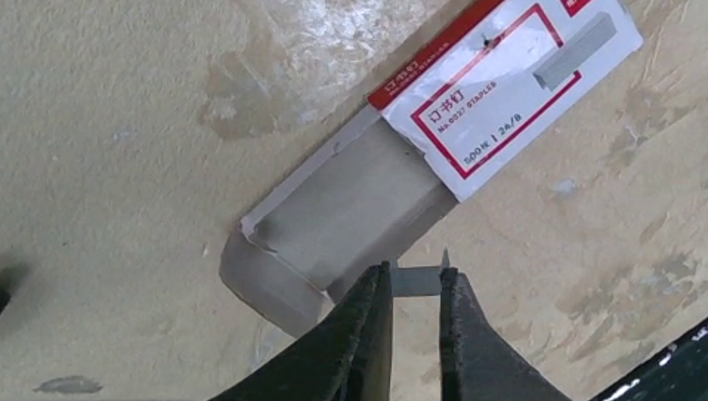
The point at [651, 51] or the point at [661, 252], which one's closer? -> The point at [651, 51]
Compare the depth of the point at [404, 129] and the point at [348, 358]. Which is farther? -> The point at [404, 129]
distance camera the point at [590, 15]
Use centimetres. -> Approximately 16 cm
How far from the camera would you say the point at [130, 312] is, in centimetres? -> Approximately 17 cm
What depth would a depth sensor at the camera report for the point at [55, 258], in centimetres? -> Approximately 16 cm
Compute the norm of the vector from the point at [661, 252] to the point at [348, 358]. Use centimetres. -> Approximately 18 cm
